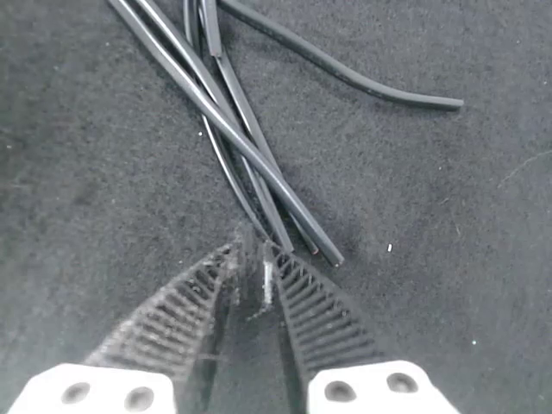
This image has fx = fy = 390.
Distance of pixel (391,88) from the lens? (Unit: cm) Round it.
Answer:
Depth: 14 centimetres.
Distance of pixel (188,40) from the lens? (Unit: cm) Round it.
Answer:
Depth: 13 centimetres.
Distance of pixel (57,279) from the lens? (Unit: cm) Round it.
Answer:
Depth: 12 centimetres.
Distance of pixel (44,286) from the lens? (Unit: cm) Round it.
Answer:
Depth: 12 centimetres.
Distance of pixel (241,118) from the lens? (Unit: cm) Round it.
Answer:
Depth: 13 centimetres.
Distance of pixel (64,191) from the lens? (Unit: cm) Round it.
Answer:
Depth: 12 centimetres.
